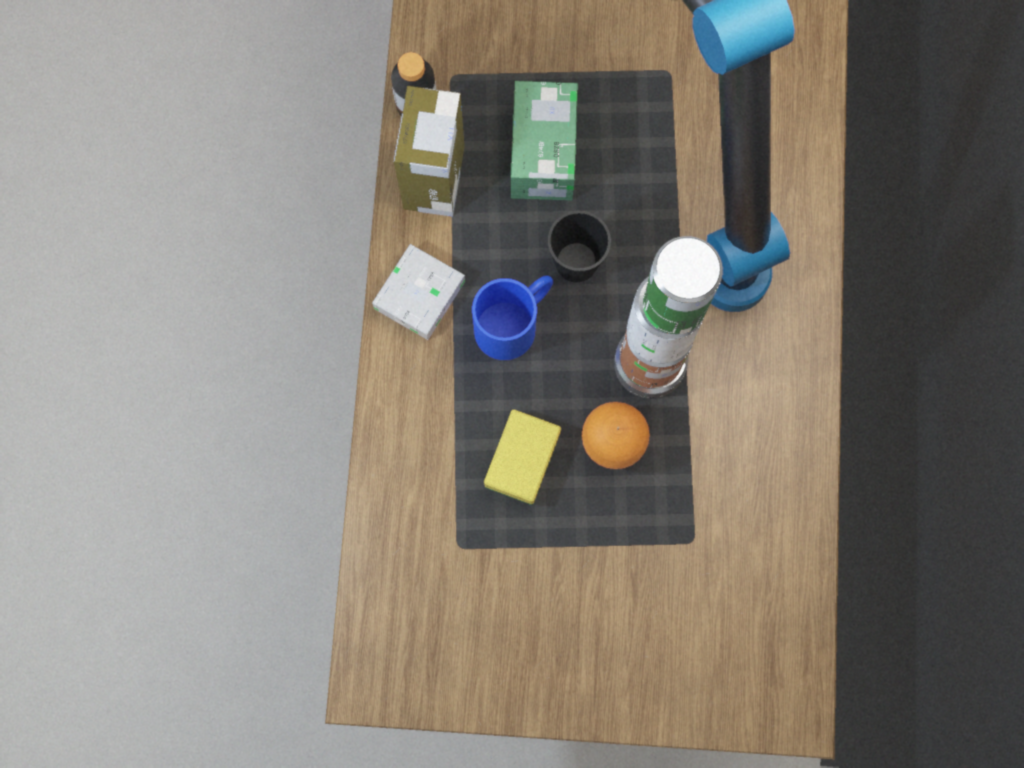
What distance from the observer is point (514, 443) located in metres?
1.74

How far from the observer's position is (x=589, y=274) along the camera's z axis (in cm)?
177.7

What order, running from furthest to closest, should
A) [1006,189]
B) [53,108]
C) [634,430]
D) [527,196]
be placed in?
[53,108] > [527,196] > [634,430] > [1006,189]

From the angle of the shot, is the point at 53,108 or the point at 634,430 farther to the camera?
the point at 53,108

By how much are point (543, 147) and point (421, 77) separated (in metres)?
0.17

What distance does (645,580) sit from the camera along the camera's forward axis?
68.21 inches

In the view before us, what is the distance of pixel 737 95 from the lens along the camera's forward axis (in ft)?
4.75

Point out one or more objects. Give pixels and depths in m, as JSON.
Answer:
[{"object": "cup", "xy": [578, 245], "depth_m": 1.821}, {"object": "box", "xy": [544, 140], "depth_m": 1.780}]

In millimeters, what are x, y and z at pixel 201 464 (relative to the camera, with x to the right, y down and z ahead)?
(-496, 128, 2404)

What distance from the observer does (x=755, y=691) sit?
5.589ft

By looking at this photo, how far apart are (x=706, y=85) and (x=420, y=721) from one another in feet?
2.77

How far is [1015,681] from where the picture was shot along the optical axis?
56.09 inches

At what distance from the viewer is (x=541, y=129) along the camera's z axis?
1.78m

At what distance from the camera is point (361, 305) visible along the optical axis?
2465mm

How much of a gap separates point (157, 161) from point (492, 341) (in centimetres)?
103.8

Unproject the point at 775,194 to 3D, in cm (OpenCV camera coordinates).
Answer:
(32.2, -23.2, 184.1)

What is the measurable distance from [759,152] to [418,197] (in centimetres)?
44.6

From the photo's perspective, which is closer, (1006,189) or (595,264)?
(1006,189)
